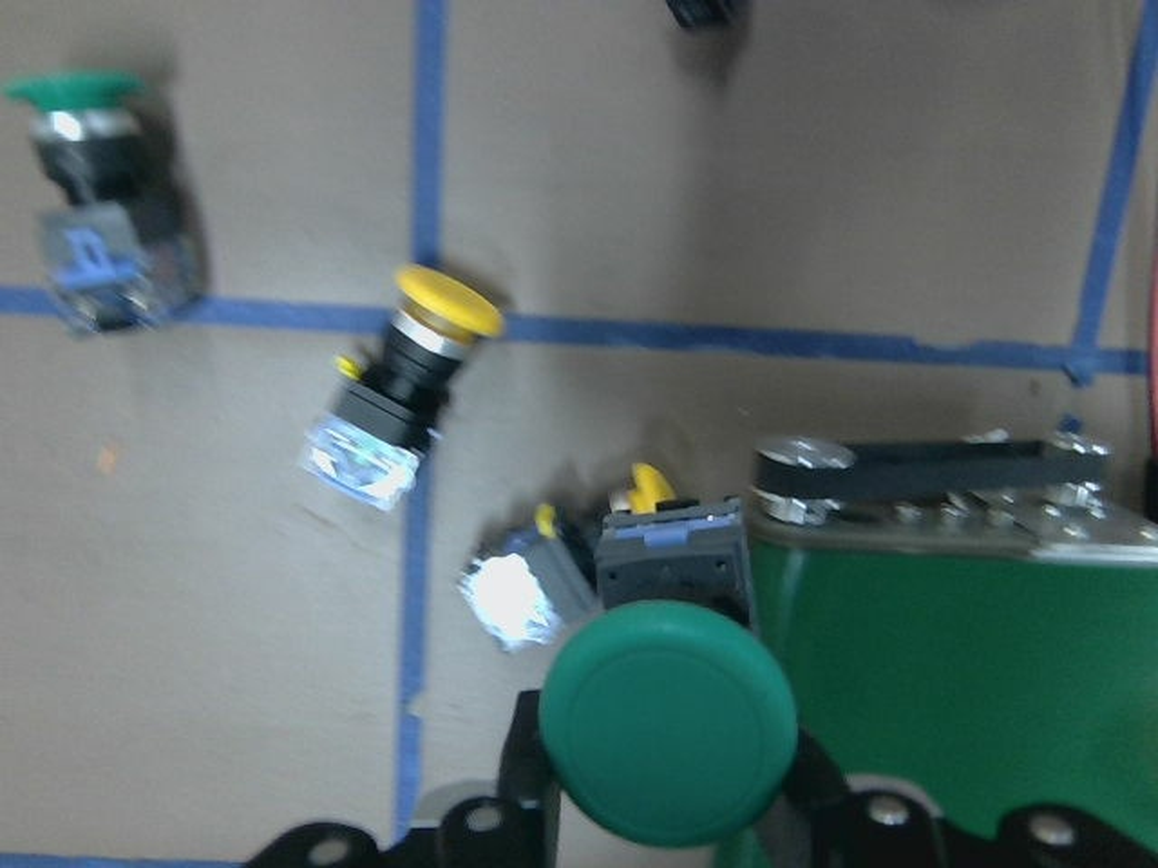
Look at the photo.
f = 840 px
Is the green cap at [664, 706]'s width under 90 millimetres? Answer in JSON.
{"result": true}
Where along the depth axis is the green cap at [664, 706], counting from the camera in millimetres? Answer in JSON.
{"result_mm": 123}
